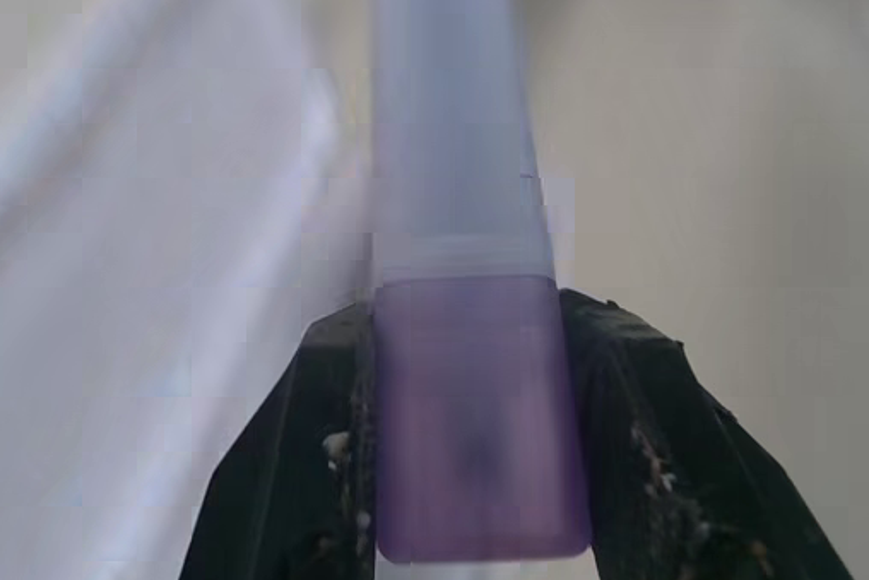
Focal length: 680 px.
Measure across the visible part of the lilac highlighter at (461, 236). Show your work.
True span ≈ 2.5 cm
Endpoints: (374, 244), (546, 230)
Apparent span = √((546 - 374)² + (244 - 230)²) = 173 px
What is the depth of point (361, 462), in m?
0.068
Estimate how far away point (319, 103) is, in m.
0.265
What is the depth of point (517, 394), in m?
0.083
